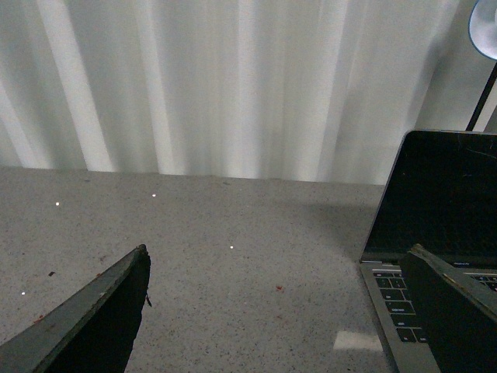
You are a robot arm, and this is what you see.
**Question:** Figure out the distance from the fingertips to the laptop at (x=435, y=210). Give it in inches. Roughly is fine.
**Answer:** 14 in

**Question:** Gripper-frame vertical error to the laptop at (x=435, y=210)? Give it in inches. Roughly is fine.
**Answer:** down 6 in

